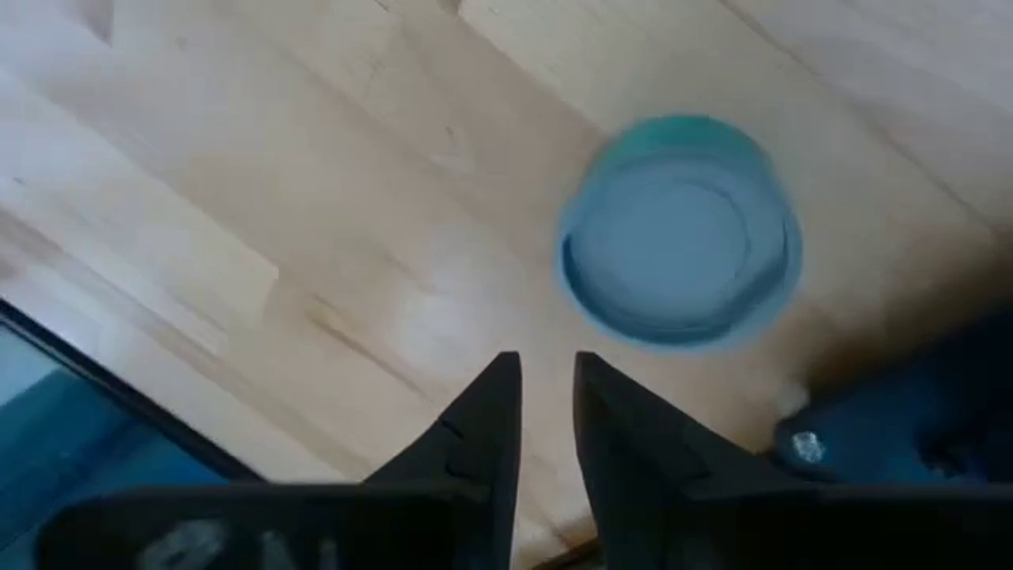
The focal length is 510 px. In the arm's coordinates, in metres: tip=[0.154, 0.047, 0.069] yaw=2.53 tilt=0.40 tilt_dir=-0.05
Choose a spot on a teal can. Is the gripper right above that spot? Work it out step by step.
Teal can: pixel (681, 247)
Going straight down, the gripper lands at: (600, 256)
Offset right in the image ≈ 0.021 m
Offset up in the image ≈ 0.006 m
Image right, in the arm's axes = (cos(yaw), sin(yaw)) = (cos(2.53), sin(2.53)) = (-0.819, 0.574)
Image up, in the arm's axes = (-sin(yaw), cos(yaw)) = (-0.574, -0.819)
Move = offset right × image right + offset up × image up = 0.021 × (-0.819, 0.574) + 0.006 × (-0.574, -0.819) = (-0.021, 0.007) m
New position = tip + move = (0.154, 0.047) + (-0.021, 0.007) = (0.133, 0.054) m
Distance to move = √((-0.021)² + 0.007²) = 0.022 m
Lined up (within 0.02 m)? 0.022 ≥ 0.02, so no
